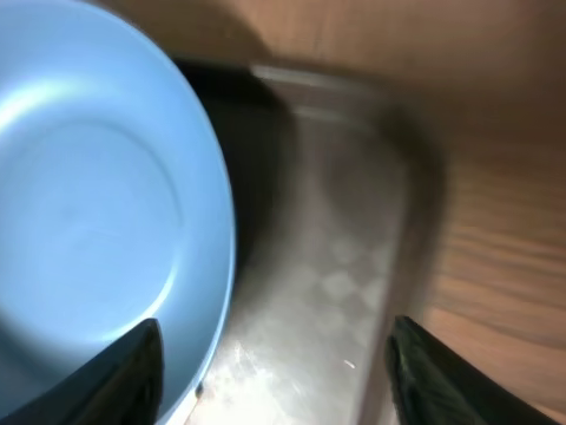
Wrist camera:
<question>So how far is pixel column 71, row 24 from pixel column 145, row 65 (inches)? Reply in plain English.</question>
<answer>Estimated: 1.4 in.</answer>
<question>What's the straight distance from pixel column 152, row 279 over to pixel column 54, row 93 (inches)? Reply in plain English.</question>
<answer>About 4.1 in apart.</answer>
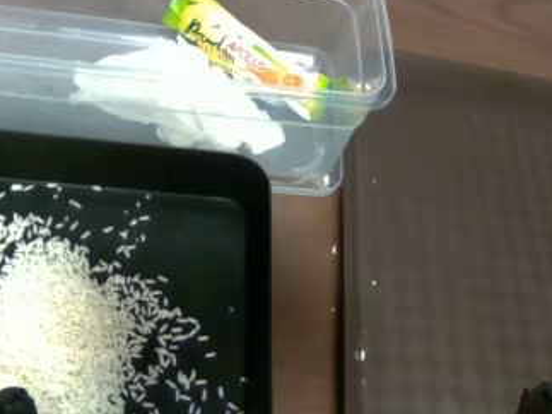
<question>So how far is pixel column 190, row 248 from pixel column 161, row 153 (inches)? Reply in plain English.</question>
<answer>Estimated: 2.5 in.</answer>
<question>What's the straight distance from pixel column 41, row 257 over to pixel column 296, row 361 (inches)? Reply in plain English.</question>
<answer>About 6.6 in apart.</answer>
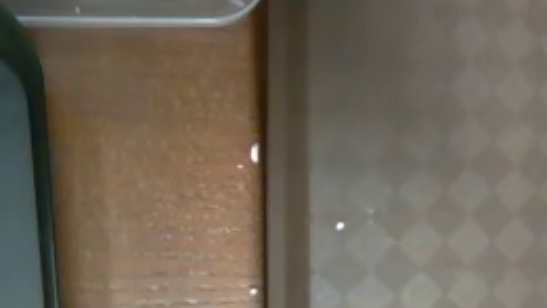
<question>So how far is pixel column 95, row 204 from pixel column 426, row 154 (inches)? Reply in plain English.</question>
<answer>Estimated: 4.1 in.</answer>
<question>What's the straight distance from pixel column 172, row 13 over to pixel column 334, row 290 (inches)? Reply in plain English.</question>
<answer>About 3.8 in apart.</answer>
